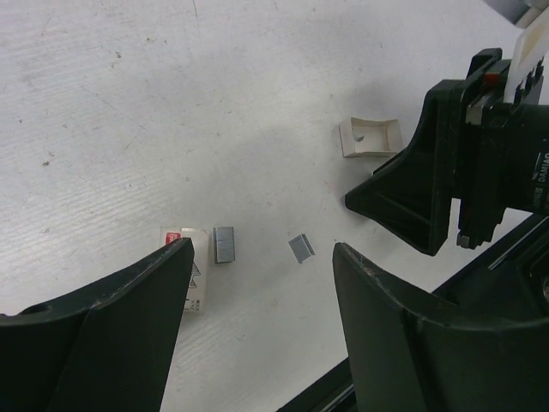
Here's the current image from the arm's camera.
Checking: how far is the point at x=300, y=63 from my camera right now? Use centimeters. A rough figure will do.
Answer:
About 28cm
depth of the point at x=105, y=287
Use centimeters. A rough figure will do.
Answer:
About 9cm
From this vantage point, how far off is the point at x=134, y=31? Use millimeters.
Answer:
About 229mm
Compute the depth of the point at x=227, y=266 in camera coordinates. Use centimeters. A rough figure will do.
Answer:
About 23cm
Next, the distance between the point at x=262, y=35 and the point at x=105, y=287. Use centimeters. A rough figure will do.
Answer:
About 24cm
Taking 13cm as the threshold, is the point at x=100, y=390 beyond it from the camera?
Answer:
Nope
